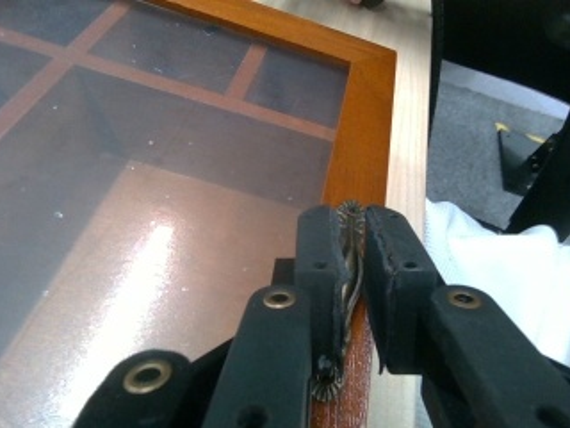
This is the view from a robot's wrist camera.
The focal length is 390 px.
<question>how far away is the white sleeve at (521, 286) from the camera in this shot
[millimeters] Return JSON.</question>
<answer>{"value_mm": 235}</answer>
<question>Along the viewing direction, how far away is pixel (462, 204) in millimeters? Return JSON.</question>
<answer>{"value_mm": 1224}</answer>
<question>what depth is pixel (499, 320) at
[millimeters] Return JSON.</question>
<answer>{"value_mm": 63}</answer>
